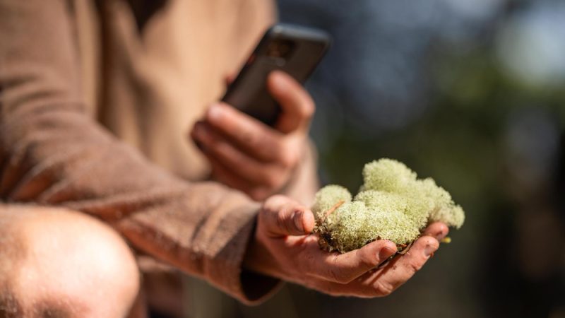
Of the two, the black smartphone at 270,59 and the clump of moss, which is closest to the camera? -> the clump of moss
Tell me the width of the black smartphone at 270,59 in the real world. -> roughly 6.0 cm
